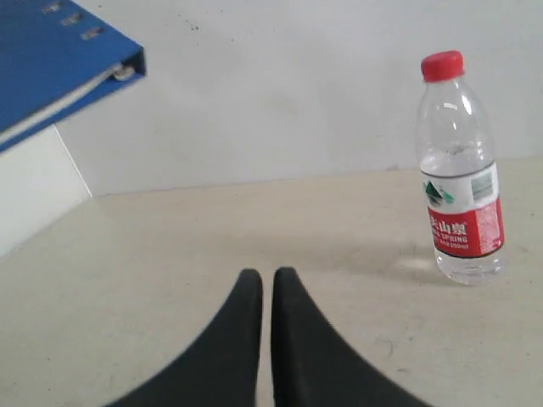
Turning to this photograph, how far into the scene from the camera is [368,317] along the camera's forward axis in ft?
1.390

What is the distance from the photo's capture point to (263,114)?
0.764 metres

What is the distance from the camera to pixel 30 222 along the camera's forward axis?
1.018 meters

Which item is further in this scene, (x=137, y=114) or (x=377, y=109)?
(x=137, y=114)

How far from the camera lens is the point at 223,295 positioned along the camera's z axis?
0.539 meters

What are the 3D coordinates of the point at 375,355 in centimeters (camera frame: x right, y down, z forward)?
(9.5, 15.2, 37.9)

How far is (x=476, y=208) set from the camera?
38.1 centimetres

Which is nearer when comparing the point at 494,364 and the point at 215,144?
the point at 494,364

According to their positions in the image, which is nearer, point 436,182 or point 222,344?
point 222,344

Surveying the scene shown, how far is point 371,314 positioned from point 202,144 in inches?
21.76

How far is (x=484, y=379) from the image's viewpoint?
0.324 m

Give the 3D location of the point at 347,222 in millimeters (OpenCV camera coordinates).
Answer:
(112, 52, 604)

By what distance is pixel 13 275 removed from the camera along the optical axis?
0.839m

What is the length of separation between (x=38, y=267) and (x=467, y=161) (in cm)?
80.3

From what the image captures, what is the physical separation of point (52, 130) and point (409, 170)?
875mm

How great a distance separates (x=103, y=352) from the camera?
51.5 centimetres

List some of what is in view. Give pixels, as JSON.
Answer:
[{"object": "binder", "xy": [60, 73]}]

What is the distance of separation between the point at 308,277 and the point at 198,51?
18.25 inches
